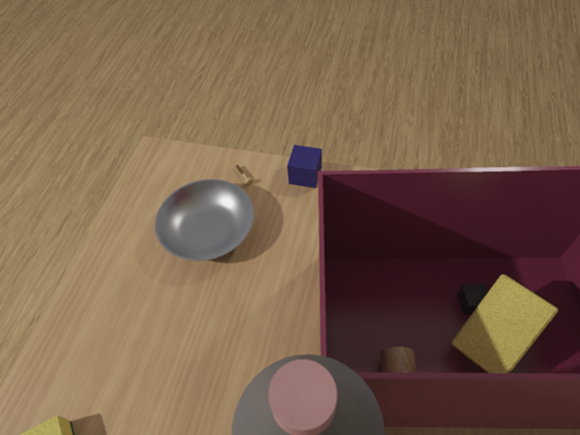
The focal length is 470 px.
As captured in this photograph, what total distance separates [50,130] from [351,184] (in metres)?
1.671

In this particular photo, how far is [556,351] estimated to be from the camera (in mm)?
515

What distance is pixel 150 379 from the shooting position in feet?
1.725

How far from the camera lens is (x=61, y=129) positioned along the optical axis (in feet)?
5.898

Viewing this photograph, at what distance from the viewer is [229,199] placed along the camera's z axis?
0.647 m

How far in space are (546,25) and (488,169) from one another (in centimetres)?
193.4

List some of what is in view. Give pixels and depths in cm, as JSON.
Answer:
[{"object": "bowl", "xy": [204, 220], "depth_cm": 64.1}, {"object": "block", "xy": [471, 296], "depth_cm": 52.9}, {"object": "sponge", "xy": [504, 326], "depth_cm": 47.5}]

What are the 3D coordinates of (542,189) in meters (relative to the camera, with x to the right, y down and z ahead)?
(0.252, -0.028, 0.472)

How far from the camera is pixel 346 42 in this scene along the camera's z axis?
78.89 inches

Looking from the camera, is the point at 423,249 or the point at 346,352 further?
the point at 423,249

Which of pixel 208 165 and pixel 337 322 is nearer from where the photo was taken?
pixel 337 322

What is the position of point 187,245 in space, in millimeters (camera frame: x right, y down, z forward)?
(-134, 37, 618)

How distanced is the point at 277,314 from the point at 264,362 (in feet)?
0.192

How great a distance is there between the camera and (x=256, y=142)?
1.700 m

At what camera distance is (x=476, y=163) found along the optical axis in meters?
1.586

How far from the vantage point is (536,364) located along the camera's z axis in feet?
1.668

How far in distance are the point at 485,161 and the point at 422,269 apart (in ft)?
3.776

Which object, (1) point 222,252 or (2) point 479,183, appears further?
(1) point 222,252
